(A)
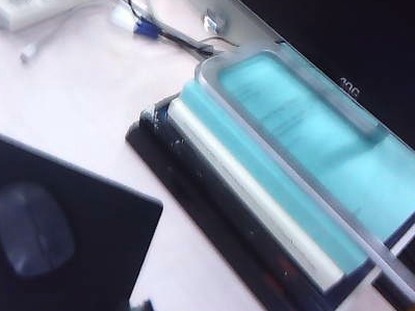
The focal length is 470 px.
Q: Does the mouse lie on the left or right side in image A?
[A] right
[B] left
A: B
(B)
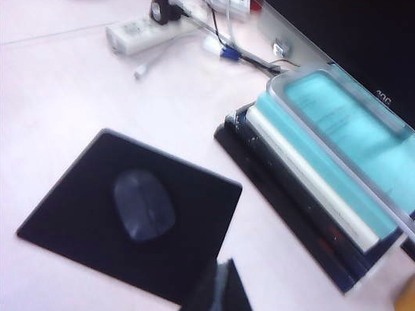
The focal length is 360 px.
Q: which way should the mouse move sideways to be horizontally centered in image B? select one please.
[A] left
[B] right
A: B
